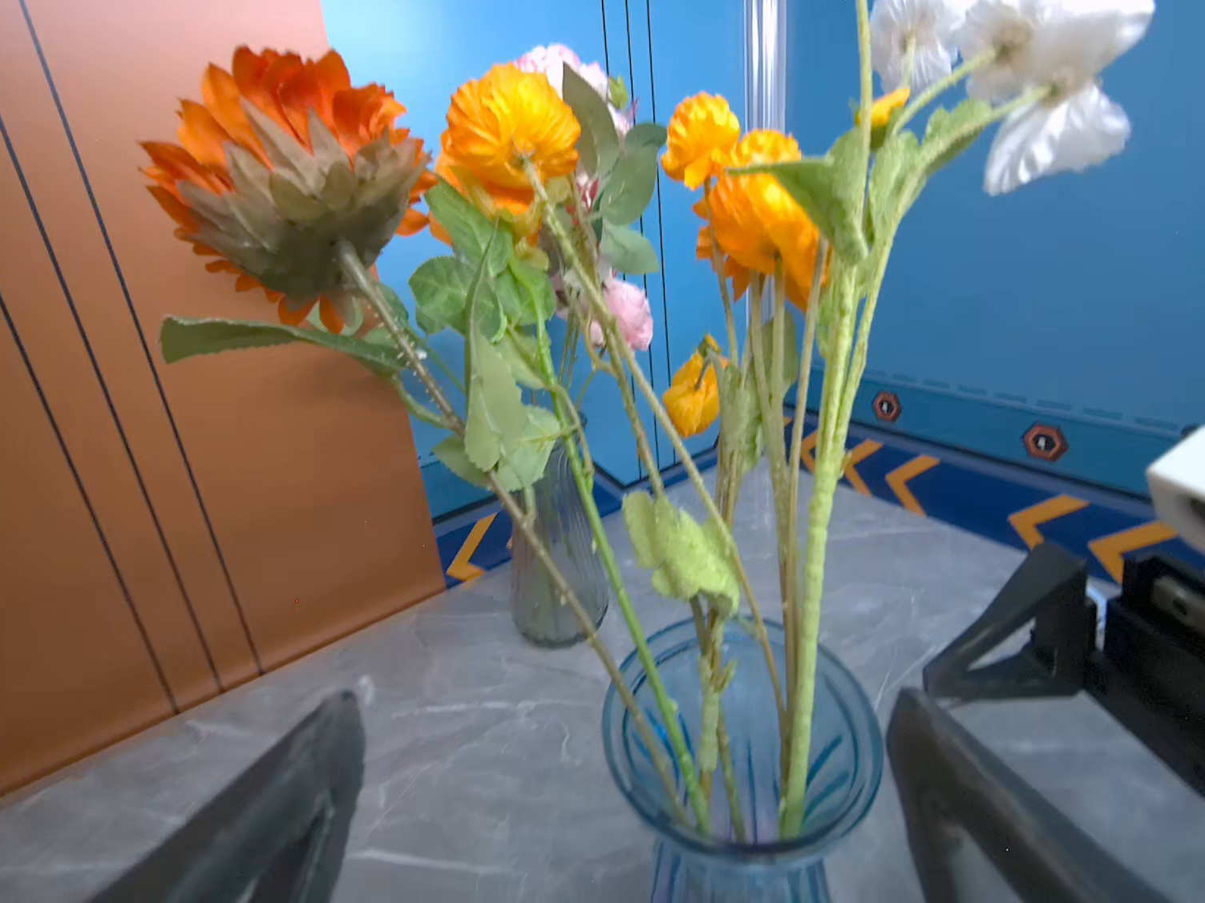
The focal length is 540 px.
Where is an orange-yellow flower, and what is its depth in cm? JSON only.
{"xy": [703, 126], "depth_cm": 22.8}
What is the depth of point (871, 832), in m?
0.370
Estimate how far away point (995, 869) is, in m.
0.074
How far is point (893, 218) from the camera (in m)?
0.176
